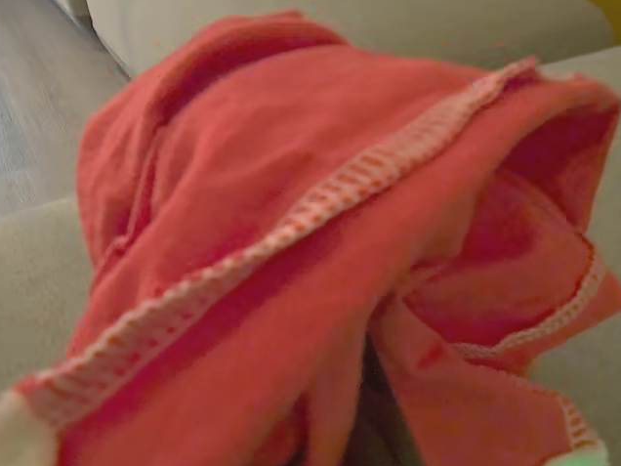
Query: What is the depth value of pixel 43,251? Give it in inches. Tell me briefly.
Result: Measured from the camera, pixel 43,251 is 10in away.
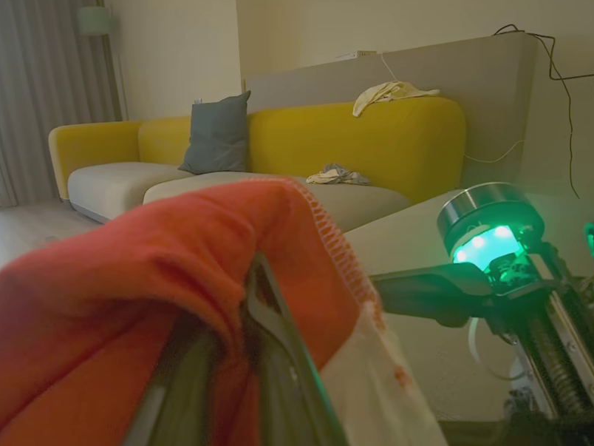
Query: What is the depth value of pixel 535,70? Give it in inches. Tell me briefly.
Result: Measured from the camera, pixel 535,70 is 59in away.
